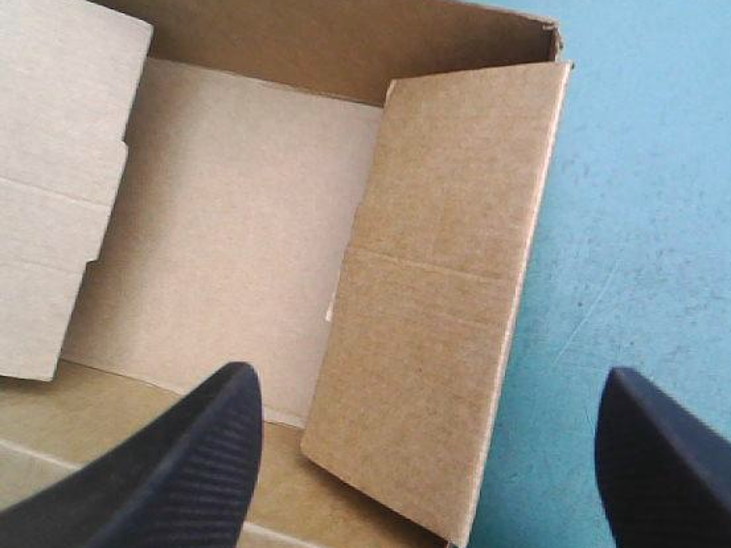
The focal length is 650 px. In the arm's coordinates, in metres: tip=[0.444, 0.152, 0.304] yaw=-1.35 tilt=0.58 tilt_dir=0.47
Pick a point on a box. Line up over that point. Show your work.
Box: pixel (324, 216)
Going straight down, the gripper lands at: (471, 395)
Gap right in the picture ≈ -0.090 m
Gap up in the picture ≈ 0.092 m
Picture right, in the arm's axes = (cos(yaw), sin(yaw)) = (cos(-1.35), sin(-1.35)) = (0.219, -0.976)
Picture up, in the arm's axes = (-sin(yaw), cos(yaw)) = (0.976, 0.219)
Move = gap right · picture right + gap up · picture up = -0.090 · (0.219, -0.976) + 0.092 · (0.976, 0.219) = (0.070, 0.108) m
New position = tip + move = (0.444, 0.152) + (0.070, 0.108) = (0.514, 0.260) m
Distance to move = √(0.070² + 0.108²) = 0.129 m
Lined up already (within 0.02 m)? 0.129 ≥ 0.02, so no
